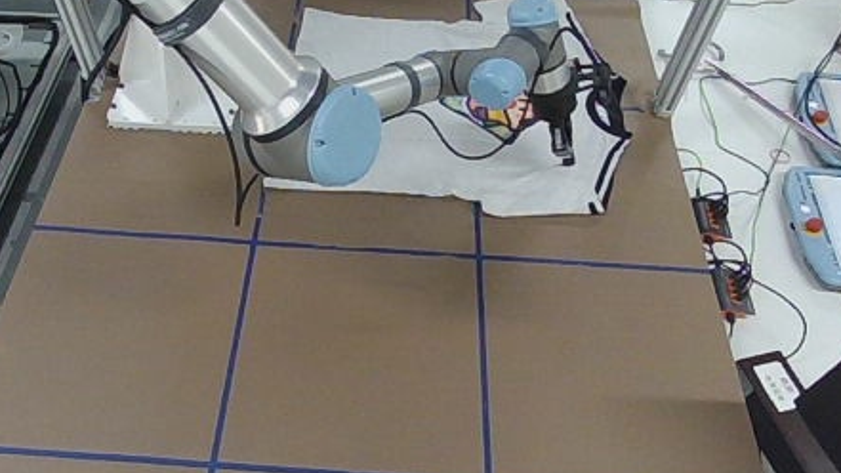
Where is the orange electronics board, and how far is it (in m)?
(714, 220), 1.380 m
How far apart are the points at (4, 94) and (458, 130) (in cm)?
179.9
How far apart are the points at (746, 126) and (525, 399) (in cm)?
94.4
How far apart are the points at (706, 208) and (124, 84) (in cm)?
120.1
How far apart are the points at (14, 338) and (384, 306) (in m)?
0.605
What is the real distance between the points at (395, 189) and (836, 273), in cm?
83.1
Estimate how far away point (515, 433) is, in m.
1.055
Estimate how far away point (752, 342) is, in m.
1.261
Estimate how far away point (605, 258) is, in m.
1.239
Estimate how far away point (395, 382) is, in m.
1.099
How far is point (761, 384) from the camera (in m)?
1.139
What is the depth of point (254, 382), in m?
1.101
